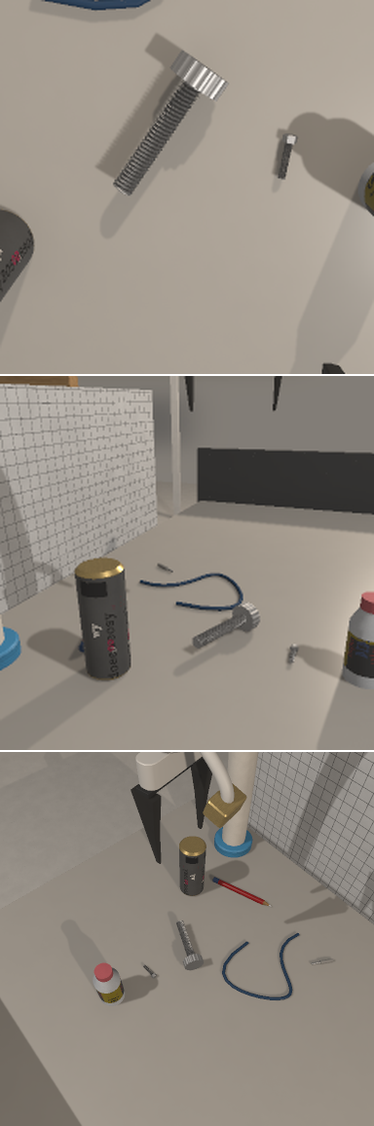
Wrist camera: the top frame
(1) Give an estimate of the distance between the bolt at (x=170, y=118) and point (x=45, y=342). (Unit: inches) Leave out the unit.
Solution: 8.6
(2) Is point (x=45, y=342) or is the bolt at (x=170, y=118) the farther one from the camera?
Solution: point (x=45, y=342)
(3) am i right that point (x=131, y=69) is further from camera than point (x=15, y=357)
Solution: No.
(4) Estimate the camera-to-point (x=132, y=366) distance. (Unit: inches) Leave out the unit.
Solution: 17.6
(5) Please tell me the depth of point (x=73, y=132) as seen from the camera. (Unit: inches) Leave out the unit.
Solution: 15.5
